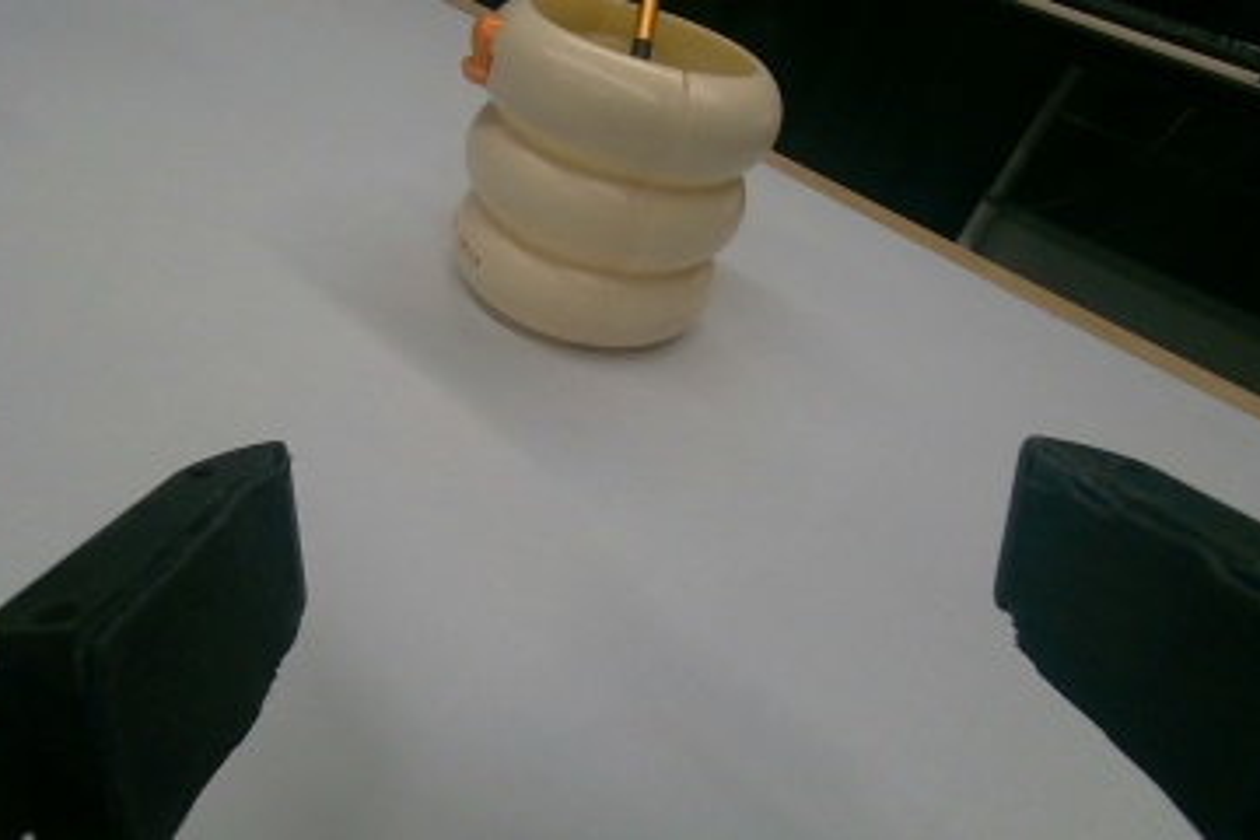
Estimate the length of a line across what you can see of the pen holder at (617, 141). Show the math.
Actual span ≈ 9.2 cm
Edges: (543, 330), (634, 57)
Span in the image = √((634 − 543)² + (330 − 57)²) = 288 px
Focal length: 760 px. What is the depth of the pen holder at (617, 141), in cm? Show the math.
Distance = focal length × actual span / span in the image = 760 × 9.2 / 288 = 24.3 cm
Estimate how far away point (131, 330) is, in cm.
22.8
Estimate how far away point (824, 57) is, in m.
2.046
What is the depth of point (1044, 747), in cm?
19.7
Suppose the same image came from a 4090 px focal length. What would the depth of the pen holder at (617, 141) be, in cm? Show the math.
Distance = focal length × actual span / span in the image = 4090 × 9.2 / 288 = 130.7 cm
